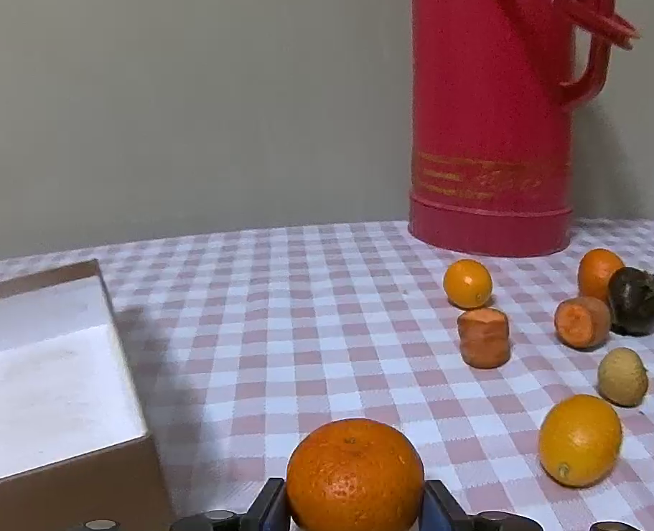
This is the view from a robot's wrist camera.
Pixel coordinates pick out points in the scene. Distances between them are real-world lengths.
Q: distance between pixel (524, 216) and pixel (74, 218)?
~46.1 cm
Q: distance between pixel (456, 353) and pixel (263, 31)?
~39.1 cm
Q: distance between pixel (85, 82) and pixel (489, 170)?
~41.3 cm
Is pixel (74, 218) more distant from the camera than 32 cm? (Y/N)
Y
